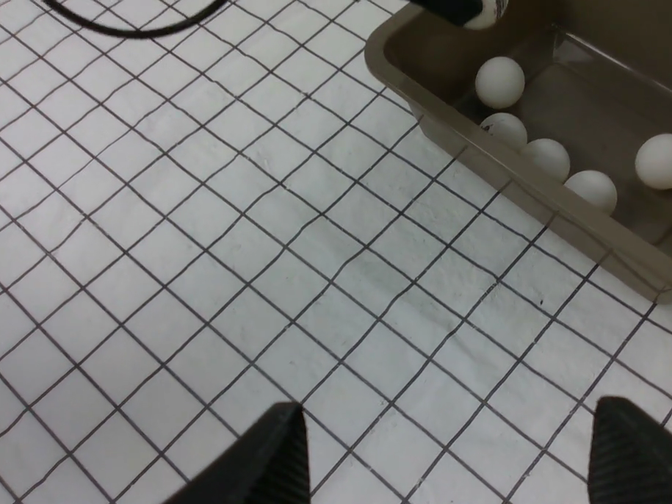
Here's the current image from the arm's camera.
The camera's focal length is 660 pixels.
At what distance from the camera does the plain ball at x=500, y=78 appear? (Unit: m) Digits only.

0.532

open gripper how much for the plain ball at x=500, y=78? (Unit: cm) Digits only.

4.0

